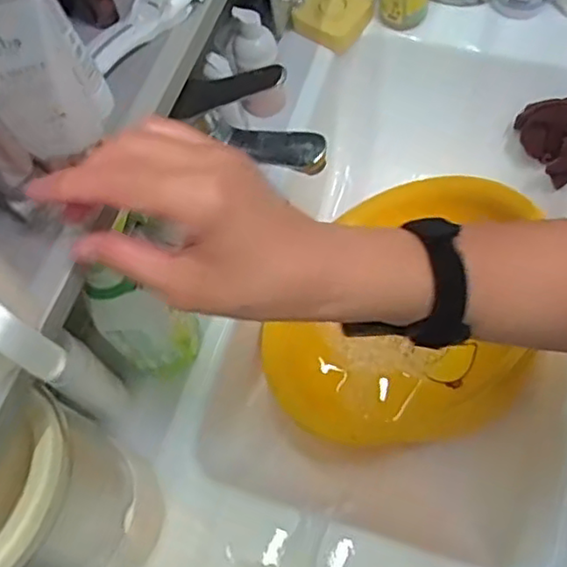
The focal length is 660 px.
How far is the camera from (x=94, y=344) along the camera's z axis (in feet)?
1.82

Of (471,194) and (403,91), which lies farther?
(403,91)

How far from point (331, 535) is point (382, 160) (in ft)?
1.55

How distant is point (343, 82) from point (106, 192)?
0.58 meters

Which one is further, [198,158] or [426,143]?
[426,143]

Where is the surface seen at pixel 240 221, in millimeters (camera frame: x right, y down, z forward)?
(-19, -29, 302)

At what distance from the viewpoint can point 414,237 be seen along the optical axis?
356mm

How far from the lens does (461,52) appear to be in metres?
0.79

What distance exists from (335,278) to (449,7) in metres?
0.62

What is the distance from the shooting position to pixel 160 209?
0.968 feet

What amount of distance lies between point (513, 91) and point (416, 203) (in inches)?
7.69

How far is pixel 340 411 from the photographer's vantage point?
718mm

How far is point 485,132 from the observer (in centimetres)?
80.9

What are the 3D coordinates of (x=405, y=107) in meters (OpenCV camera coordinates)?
(0.156, -0.225, 0.818)

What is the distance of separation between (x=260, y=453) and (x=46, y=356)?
38.4 cm

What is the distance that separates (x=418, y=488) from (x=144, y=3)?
1.598 ft

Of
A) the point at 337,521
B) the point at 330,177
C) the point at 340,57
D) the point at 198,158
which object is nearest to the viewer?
the point at 198,158

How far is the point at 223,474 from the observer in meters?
0.61

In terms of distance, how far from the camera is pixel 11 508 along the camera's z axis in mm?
361

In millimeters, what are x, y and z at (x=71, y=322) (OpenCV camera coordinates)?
(-162, 28, 523)

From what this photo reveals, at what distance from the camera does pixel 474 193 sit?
0.71 metres

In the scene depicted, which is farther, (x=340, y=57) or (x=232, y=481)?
(x=340, y=57)

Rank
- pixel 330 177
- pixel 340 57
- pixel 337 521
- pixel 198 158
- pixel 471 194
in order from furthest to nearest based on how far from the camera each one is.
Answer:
pixel 330 177 → pixel 340 57 → pixel 471 194 → pixel 337 521 → pixel 198 158
